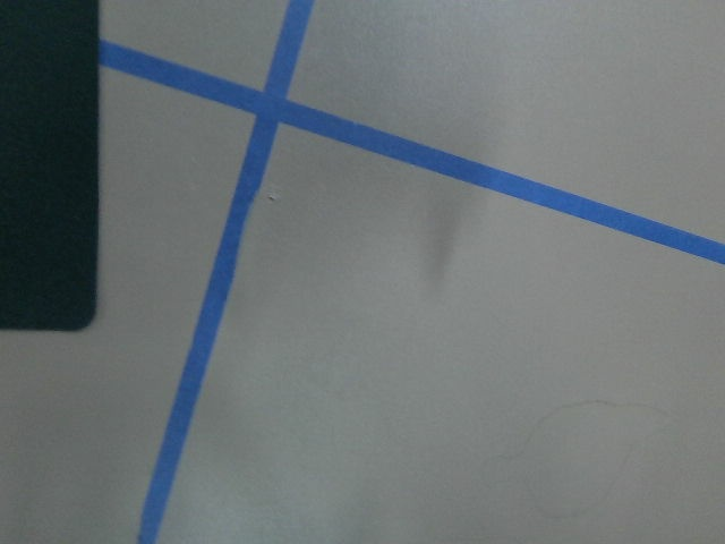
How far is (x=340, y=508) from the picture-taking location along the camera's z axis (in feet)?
0.872

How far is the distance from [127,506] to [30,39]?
0.689 ft

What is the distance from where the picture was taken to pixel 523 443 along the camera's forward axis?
0.277 metres

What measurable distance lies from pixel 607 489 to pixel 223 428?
8.35 inches

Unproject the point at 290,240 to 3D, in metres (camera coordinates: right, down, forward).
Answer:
(-0.033, -0.014, 0.241)

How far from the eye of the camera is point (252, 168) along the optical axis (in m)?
0.234

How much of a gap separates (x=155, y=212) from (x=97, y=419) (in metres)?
0.099

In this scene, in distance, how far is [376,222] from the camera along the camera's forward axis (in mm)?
246

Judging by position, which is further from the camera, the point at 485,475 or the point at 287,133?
the point at 485,475

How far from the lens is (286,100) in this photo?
232 mm

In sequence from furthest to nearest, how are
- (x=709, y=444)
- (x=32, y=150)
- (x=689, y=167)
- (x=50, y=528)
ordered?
1. (x=709, y=444)
2. (x=689, y=167)
3. (x=50, y=528)
4. (x=32, y=150)

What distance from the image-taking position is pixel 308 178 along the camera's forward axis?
0.782 ft

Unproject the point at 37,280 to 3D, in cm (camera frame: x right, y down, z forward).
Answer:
(-14.0, 0.4, 22.5)

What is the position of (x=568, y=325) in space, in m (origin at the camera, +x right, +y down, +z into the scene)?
(0.106, 0.029, 0.271)

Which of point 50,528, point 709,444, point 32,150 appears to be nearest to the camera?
point 32,150

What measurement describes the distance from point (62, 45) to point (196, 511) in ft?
0.712

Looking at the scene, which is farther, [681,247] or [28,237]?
[681,247]

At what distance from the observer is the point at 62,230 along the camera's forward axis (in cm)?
22.4

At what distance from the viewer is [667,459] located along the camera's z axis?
0.964 feet

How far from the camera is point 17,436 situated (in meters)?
0.235

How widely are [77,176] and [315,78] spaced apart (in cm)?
11.0

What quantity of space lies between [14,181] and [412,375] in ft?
0.648

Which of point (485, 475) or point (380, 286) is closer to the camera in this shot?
point (380, 286)
